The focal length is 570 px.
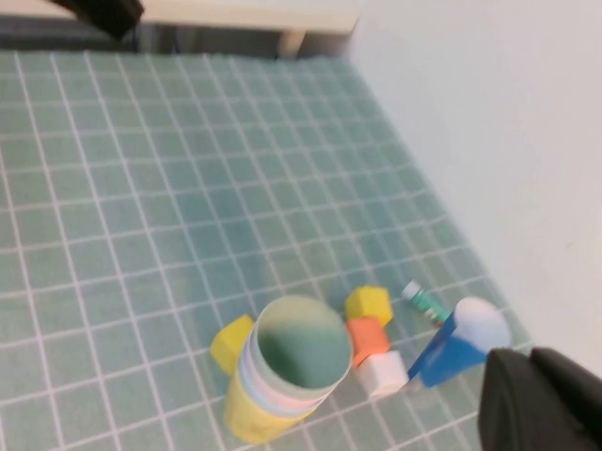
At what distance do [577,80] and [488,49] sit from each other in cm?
13.1

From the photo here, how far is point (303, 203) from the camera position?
71.8cm

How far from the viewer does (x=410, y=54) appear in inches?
33.07

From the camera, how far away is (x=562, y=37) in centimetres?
64.0

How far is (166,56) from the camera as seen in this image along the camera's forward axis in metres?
0.80

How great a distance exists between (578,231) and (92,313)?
0.53m

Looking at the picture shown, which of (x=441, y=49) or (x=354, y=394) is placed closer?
(x=354, y=394)

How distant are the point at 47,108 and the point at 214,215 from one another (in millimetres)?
232

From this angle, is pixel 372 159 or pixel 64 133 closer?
pixel 64 133

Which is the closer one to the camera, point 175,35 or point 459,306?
point 459,306

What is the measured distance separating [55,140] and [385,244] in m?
0.41

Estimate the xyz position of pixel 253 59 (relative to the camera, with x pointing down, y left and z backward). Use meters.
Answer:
(-0.265, 0.062, -0.867)

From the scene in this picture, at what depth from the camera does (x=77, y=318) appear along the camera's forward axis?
522 millimetres

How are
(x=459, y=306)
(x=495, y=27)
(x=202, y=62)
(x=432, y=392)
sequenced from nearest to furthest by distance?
(x=459, y=306) < (x=432, y=392) < (x=495, y=27) < (x=202, y=62)

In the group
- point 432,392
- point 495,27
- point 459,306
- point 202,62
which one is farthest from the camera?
point 202,62

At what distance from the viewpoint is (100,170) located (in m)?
0.64

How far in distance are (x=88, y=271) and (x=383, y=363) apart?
30.4 cm

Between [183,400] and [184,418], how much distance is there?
0.053 ft

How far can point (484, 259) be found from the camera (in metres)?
0.77

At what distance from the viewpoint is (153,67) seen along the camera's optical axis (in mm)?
774

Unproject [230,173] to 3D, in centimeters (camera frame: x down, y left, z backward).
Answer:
(-7.4, 7.9, -70.5)

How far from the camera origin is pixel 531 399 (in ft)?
0.30

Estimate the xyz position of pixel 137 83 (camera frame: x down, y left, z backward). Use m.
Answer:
(-0.196, 0.204, -0.745)
